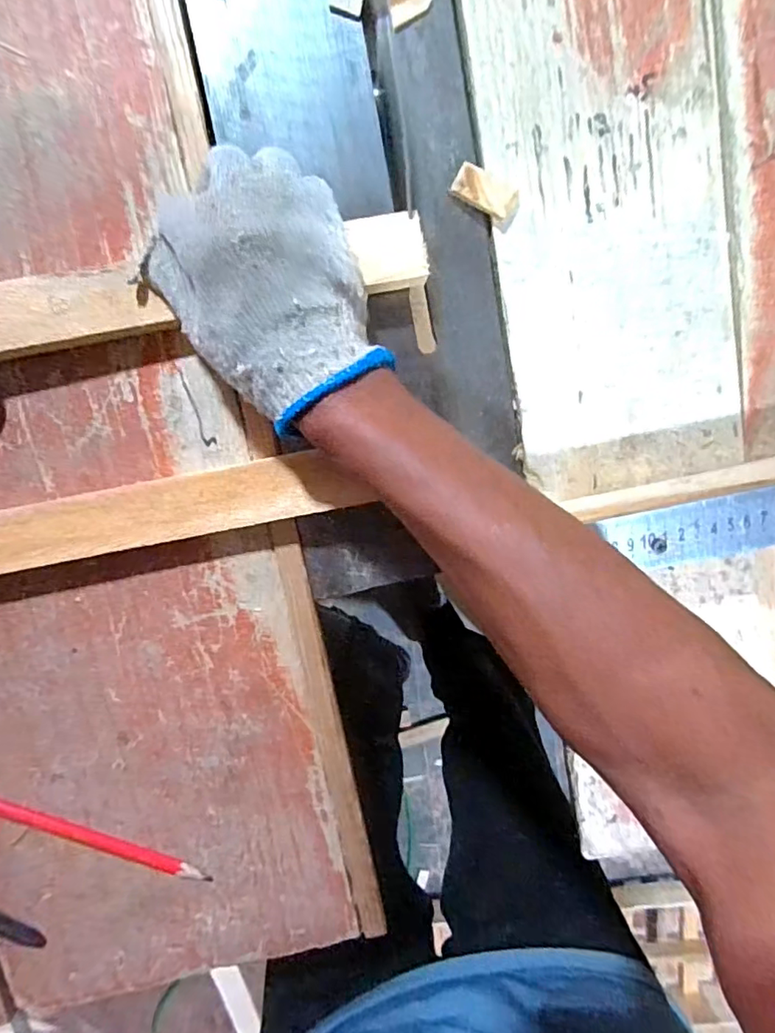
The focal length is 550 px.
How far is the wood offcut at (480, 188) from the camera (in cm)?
33.0
